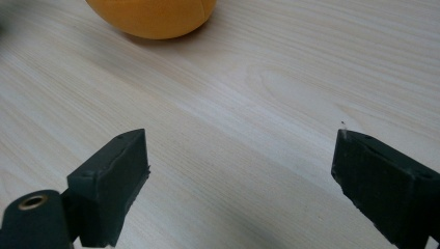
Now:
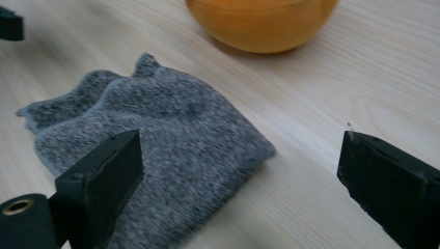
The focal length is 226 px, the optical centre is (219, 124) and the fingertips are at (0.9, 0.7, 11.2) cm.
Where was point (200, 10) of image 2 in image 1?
[94, 3]
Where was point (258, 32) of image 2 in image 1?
[147, 17]
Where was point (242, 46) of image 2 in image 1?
[142, 33]
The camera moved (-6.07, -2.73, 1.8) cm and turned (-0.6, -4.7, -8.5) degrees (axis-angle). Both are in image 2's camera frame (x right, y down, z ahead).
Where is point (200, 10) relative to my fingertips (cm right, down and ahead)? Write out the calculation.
In image 1: (94, 3)
Lens distortion: small
Corrected for the turn = (94, 3) rotated by (0.6, 4.7, 8.5) degrees = (135, -11)
Shift in x = 135 - 200 = -65 px
Pixels from centre = 135 - 219 = -84 px
Depth = (focal length · move right - pixels from centre · move ahead) / shift = (226 · (-6.07) - (-84) · 1.8) / (-65) = (-1371.82 - (-151.2)) / (-65) = -1220.62 / (-65) = 18.8 cm
Right of the camera = (x - centre x) · depth / focal length = (200 - 219) · 18.8 / 226 = -1.6 cm
Down from the camera = (y - centre y) · depth / focal length = (10 - 124) · 18.8 / 226 = -9.5 cm
From the fingertips = (right, down, depth) - fingertips = (-1.6, -9.5, 18.8) - (0.9, 0.7, 11.2) = (-2.5, -10.2, 7.6) cm
If I closed now, would that point be between the fingertips? no
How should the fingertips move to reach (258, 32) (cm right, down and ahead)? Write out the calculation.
In image 1: (147, 17)
Lens distortion: small
Corrected for the turn = (147, 17) rotated by (0.6, 4.7, 8.5) degrees = (183, 8)
Shift in x = 183 - 258 = -75 px
Pixels from centre = 183 - 219 = -36 px
Depth = (focal length · move right - pixels from centre · move ahead) / shift = (226 · (-6.07) - (-36) · 1.8) / (-75) = (-1371.82 - (-64.8)) / (-75) = -1307.02 / (-75) = 17.4 cm
Right of the camera = (x - centre x) · depth / focal length = (258 - 219) · 17.4 / 226 = 3.0 cm
Down from the camera = (y - centre y) · depth / focal length = (32 - 124) · 17.4 / 226 = -7.1 cm
From the fingertips = (right, down, depth) - fingertips = (3.0, -7.1, 17.4) - (0.9, 0.7, 11.2) = (2.1, -7.8, 6.2) cm
If I closed now, would that point be between the fingertips? no
